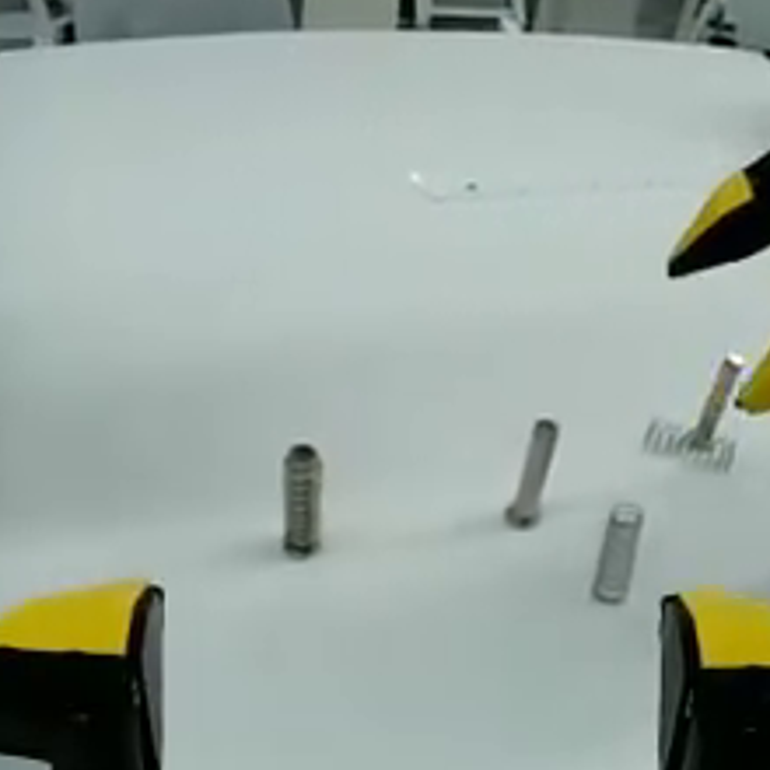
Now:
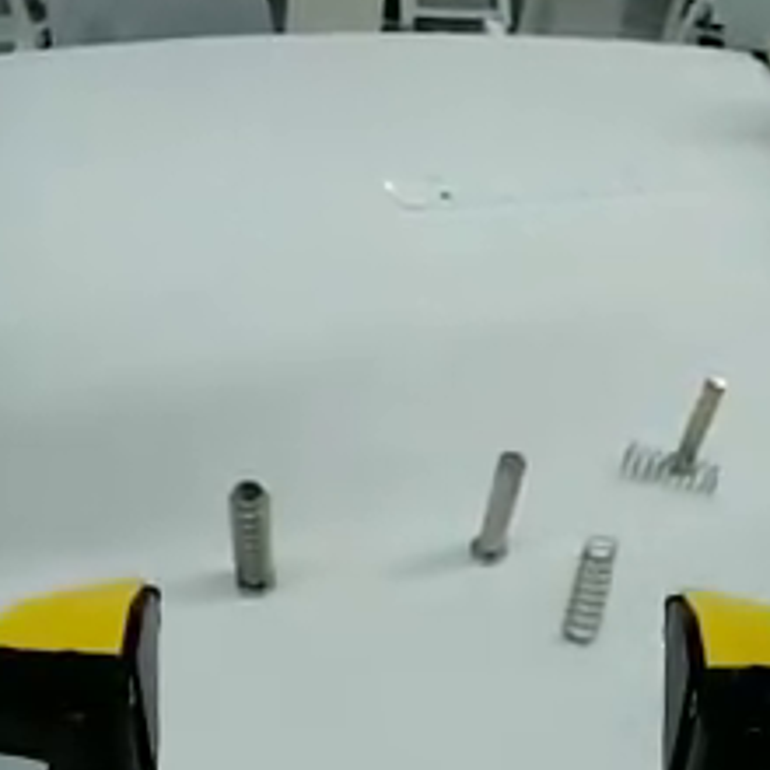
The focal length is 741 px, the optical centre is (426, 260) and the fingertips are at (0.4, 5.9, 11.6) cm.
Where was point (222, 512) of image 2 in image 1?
[275, 475]
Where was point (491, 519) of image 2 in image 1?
[526, 486]
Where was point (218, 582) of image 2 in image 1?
[265, 548]
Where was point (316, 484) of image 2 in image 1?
[354, 453]
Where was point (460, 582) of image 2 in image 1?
[495, 547]
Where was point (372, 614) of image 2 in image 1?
[412, 577]
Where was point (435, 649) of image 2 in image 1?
[472, 609]
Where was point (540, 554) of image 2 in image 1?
[571, 520]
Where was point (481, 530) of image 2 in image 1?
[516, 496]
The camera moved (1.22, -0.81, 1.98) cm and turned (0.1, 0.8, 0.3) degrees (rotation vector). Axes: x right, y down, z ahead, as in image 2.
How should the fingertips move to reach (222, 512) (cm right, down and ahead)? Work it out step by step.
Match in image 1: (275, 475)
Lens distortion: too large to triangulate
Depth: about 31.2 cm
Right of the camera: about -9.2 cm
Down from the camera: about 11.4 cm
Offset = (right, down, depth) - fingertips = (-9.2, 11.4, 31.2) - (0.4, 5.9, 11.6) = (-9.6, 5.5, 19.6) cm
If I closed now, would that point be between the fingertips? no
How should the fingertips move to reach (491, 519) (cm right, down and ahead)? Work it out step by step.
Match in image 1: (526, 486)
Lens distortion: too large to triangulate
Depth: about 29.4 cm
Right of the camera: about 2.7 cm
Down from the camera: about 10.8 cm
Offset = (right, down, depth) - fingertips = (2.7, 10.8, 29.4) - (0.4, 5.9, 11.6) = (2.3, 4.9, 17.8) cm
If I closed now, would that point be between the fingertips? no
